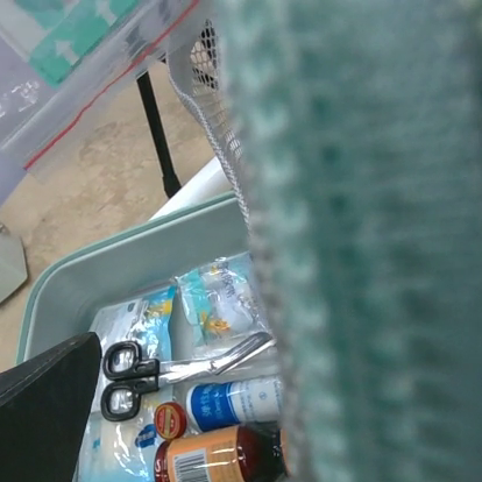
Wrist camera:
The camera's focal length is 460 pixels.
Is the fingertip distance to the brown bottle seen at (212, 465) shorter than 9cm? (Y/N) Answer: N
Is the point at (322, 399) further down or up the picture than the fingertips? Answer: down
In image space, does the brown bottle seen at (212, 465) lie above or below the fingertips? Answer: below
